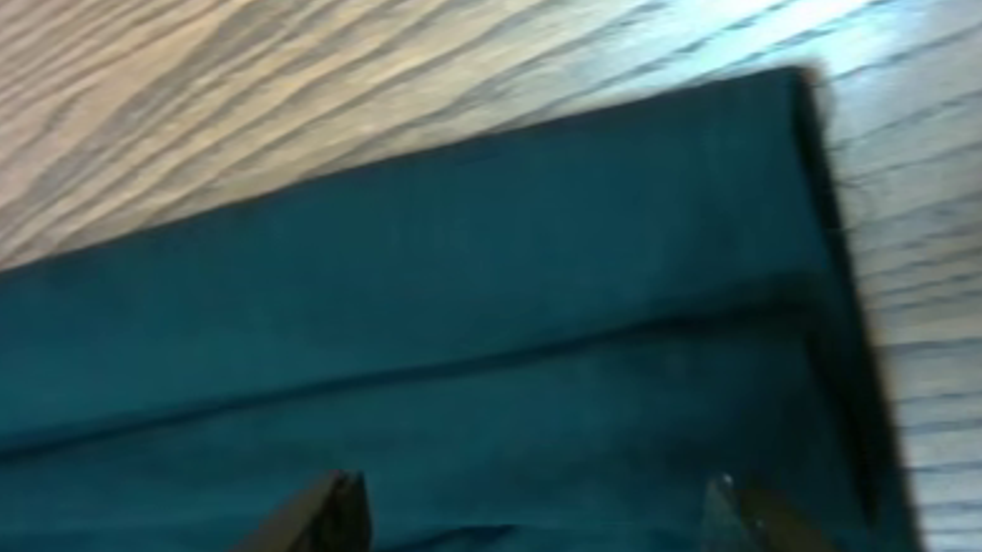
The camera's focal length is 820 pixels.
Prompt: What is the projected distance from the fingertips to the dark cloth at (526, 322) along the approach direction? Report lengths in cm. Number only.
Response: 9.8

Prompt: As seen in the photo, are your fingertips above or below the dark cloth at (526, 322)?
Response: below

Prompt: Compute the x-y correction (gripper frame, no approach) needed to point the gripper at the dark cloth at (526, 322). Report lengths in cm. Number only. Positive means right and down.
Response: [-0.2, 3.5]

